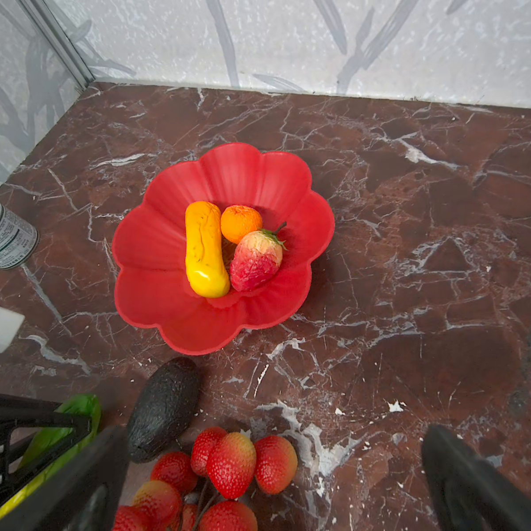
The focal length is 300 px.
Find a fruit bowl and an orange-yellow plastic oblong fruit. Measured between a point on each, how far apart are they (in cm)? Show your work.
Fruit bowl: at (237, 175), depth: about 39.9 cm
Orange-yellow plastic oblong fruit: at (205, 262), depth: about 32.4 cm
Gap in the image plane: about 11.2 cm
Depth gap = 39.9 - 32.4 = 7.5 cm
Total distance = sqrt(gap in the image plane^2 + depth gap^2) = sqrt(11.2^2 + 7.5^2) = 13.5 cm
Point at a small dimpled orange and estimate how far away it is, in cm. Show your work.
Location: (240, 218)
Opposite edges: (221, 232), (255, 210)
Size in the image = sqrt((255 - 221)^2 + (232 - 210)^2) = 40 px
Actual size: about 4.6 cm
Depth = focal length * actual size / size in the image = 300 * 4.6 / 40 = 34.5 cm
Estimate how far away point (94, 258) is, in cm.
42.0
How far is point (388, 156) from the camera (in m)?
0.401
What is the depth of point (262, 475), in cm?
23.7
